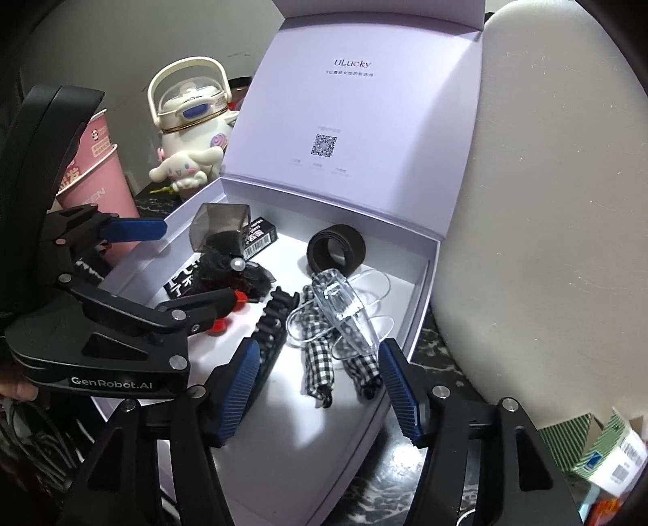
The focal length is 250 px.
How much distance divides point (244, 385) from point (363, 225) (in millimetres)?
146

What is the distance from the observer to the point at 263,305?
0.200 meters

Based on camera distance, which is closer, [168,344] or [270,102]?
[168,344]

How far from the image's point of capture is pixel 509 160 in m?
0.108

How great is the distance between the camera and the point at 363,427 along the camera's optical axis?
121 mm

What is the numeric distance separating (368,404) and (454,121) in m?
0.214

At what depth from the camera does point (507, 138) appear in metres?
0.105

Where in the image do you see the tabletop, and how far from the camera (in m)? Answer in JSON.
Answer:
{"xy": [433, 348], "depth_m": 0.176}

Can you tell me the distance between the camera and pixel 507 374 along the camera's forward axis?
0.404 feet

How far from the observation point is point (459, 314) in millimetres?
159

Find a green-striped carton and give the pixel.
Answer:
(587, 449)

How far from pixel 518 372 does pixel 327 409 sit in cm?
13.2

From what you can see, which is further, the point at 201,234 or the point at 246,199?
the point at 246,199

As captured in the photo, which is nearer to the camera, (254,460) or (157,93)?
(254,460)

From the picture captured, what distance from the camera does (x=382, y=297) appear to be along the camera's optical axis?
0.657 ft

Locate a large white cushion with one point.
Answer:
(546, 243)

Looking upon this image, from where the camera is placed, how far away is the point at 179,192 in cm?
24.1

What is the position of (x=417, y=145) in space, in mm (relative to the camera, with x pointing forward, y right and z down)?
(157, 73, -98)

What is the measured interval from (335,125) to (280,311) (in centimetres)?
15.4

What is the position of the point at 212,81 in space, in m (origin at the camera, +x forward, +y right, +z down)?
(0.192, -0.116, -0.213)
